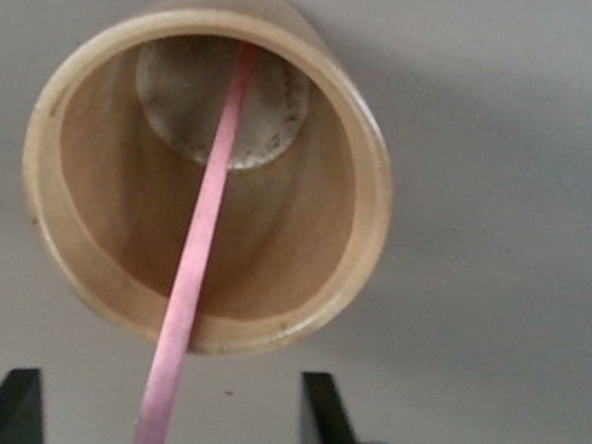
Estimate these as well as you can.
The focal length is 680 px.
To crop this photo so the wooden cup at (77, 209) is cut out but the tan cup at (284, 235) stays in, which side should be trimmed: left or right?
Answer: left
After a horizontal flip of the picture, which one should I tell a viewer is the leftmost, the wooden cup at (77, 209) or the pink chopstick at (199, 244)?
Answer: the pink chopstick
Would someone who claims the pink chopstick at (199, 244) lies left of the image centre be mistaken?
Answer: no
